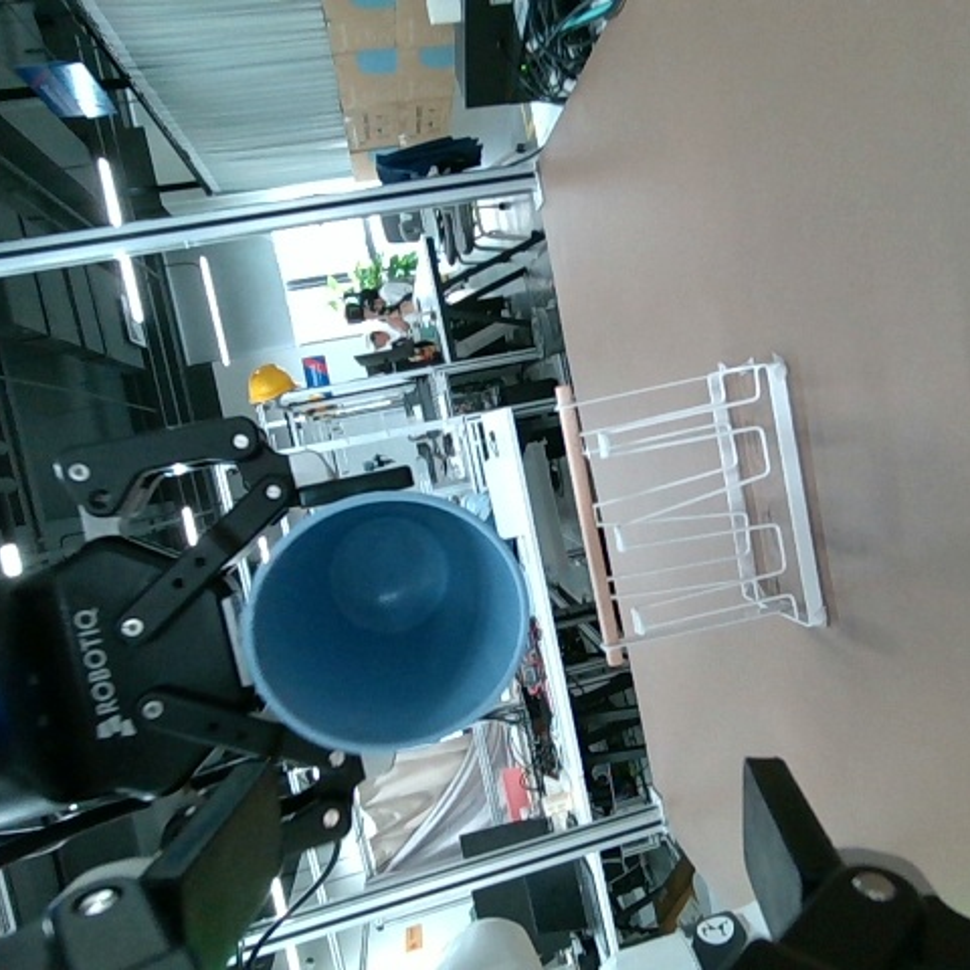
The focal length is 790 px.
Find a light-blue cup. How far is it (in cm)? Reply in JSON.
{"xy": [389, 607], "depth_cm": 25.1}
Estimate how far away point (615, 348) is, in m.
1.100
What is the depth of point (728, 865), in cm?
111.6
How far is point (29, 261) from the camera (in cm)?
131.9
